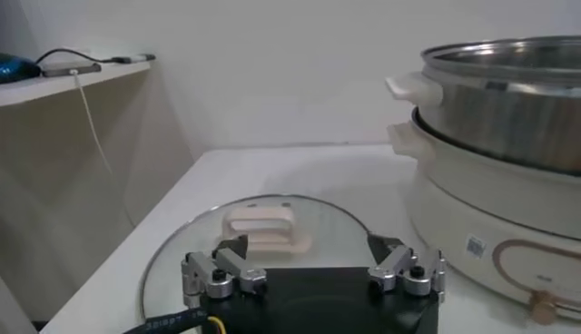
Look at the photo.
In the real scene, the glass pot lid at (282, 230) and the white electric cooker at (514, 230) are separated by 22 cm, point to point.
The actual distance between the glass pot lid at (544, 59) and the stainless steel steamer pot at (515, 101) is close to 25 cm.
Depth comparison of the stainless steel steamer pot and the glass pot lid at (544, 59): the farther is the glass pot lid.
